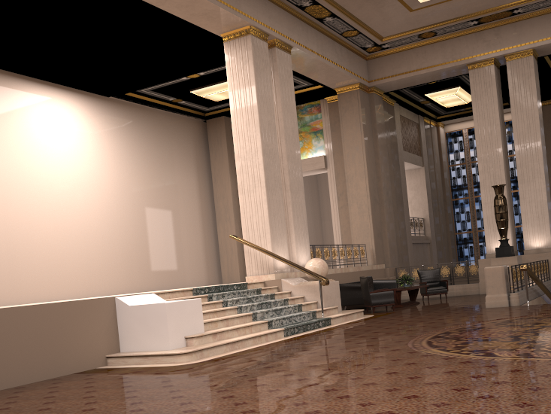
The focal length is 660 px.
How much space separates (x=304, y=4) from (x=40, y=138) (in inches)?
277

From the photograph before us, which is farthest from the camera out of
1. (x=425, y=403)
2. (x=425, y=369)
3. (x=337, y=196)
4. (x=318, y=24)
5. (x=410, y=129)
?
(x=410, y=129)

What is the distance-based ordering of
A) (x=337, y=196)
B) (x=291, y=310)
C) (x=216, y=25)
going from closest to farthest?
(x=291, y=310) < (x=216, y=25) < (x=337, y=196)

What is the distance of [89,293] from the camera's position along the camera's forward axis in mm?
16996

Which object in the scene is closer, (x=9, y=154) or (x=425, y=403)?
(x=425, y=403)

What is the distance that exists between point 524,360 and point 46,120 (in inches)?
543

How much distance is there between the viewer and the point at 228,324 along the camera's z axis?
10.7 metres

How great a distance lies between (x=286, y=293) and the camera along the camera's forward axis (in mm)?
13585

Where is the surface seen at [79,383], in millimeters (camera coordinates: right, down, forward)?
(-2304, 2070, 7739)

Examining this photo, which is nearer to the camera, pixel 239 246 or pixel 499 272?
pixel 499 272

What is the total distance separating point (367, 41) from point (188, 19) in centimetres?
650

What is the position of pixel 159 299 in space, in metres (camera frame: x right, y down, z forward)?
(-1.78, 1.42, 10.23)

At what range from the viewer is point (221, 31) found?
579 inches

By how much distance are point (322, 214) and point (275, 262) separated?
15.0 meters

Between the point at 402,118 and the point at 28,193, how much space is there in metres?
12.5

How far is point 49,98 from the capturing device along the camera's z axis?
16959 mm

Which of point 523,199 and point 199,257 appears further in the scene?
point 199,257

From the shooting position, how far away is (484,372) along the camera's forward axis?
5621 mm

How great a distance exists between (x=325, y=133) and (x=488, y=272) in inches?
358

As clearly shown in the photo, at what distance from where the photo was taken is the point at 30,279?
1557 cm

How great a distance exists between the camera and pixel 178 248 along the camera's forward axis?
20311 millimetres

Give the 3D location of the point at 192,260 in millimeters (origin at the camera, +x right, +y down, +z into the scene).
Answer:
(-2600, 1665, 20788)

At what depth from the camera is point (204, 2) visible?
1317 cm
